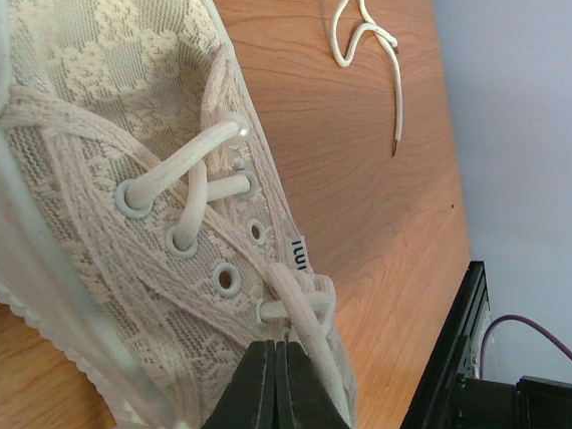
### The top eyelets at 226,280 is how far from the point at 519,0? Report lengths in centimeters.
~67.0 cm

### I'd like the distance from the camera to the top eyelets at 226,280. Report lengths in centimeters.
~9.9 cm

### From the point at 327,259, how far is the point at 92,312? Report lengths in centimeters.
~18.7 cm

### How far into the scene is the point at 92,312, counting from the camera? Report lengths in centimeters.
~7.9 cm

